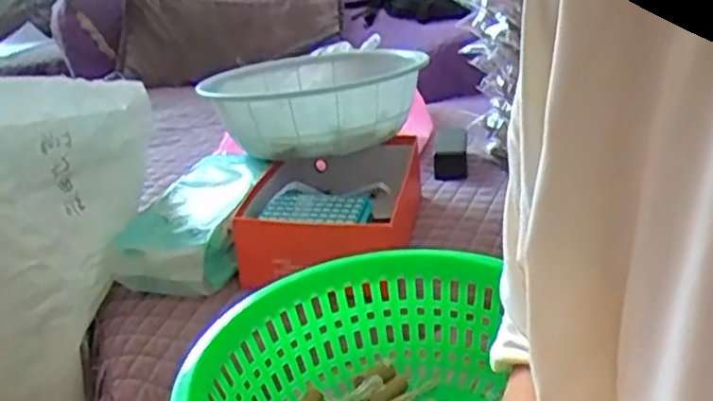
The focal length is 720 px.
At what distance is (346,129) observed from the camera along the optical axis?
2.942ft

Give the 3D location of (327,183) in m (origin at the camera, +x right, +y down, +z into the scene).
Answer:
(-0.044, -0.025, 1.080)

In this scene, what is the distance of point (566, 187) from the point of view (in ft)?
0.895

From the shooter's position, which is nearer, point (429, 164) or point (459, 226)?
point (459, 226)

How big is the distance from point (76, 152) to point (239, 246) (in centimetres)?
21.8

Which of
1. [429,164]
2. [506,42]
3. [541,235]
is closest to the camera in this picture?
[541,235]

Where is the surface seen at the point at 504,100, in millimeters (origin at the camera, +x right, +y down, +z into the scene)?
(228, -154, 1103)

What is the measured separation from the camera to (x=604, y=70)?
257 millimetres

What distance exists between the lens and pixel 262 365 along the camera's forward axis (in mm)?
632

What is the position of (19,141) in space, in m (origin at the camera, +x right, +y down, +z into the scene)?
(-0.352, -0.062, 0.747)

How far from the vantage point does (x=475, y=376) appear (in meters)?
0.669

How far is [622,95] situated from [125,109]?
2.453 feet

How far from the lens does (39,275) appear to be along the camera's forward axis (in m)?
0.786

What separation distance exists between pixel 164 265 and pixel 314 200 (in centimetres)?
19.0

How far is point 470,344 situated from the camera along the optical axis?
2.184 ft

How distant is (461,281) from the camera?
2.163ft

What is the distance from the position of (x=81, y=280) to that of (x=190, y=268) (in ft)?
0.408

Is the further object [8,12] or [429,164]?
[8,12]

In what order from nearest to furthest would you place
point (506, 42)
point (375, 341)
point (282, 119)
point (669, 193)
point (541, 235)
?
point (669, 193) < point (541, 235) < point (375, 341) < point (282, 119) < point (506, 42)

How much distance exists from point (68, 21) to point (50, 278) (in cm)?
104.0

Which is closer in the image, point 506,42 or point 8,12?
point 506,42

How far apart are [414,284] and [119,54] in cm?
128.3

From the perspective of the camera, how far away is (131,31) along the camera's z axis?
5.655 feet
